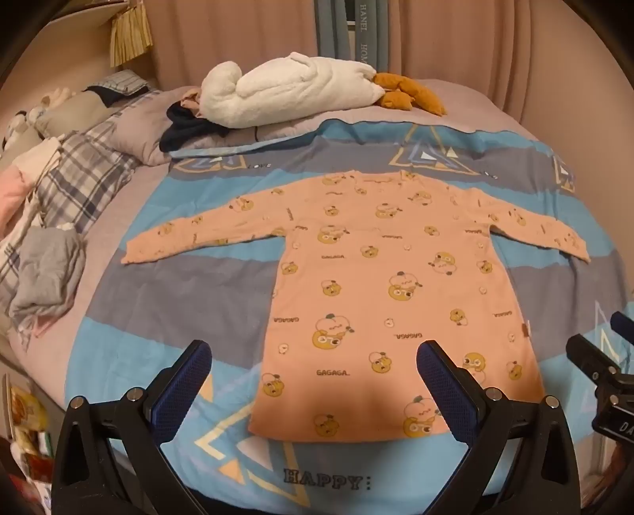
Depth comparison of point x=303, y=134 and point x=341, y=288: the farther is point x=303, y=134.
From the camera's viewpoint, the closer of point x=144, y=265 and point x=329, y=317 is point x=329, y=317.
The distance from the camera to point x=214, y=107 is 48.6 cm.
Of point x=211, y=139 and point x=477, y=163, the camera is farther from point x=211, y=139.
The 3D distance between point x=211, y=139 and point x=341, y=288 comes to 62.0 cm.
